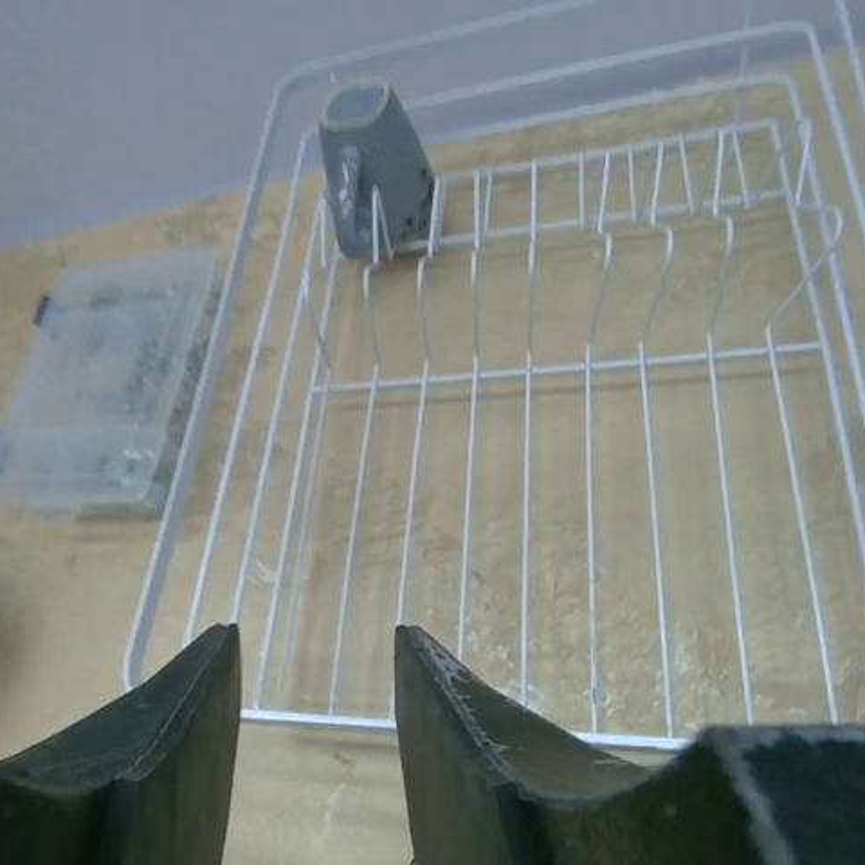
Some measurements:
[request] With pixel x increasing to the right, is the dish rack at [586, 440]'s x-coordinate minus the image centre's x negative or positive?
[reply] Positive
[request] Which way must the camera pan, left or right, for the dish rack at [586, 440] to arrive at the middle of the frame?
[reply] Right
